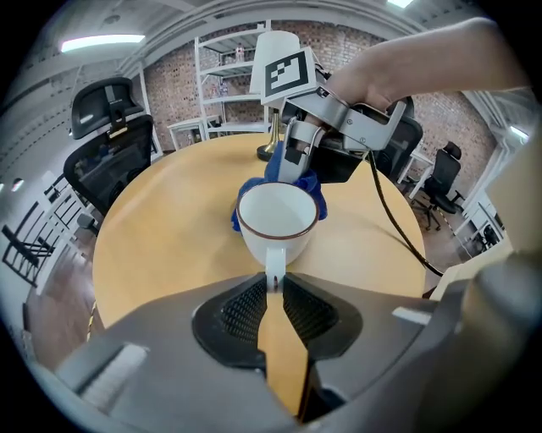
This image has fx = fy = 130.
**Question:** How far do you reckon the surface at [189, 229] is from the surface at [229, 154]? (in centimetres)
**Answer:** 35

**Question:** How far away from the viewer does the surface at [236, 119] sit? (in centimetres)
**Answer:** 191

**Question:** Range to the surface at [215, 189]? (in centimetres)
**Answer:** 29

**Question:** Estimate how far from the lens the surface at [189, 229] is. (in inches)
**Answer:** 8

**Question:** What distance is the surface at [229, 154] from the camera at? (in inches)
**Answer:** 18

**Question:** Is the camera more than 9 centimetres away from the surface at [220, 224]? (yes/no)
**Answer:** yes

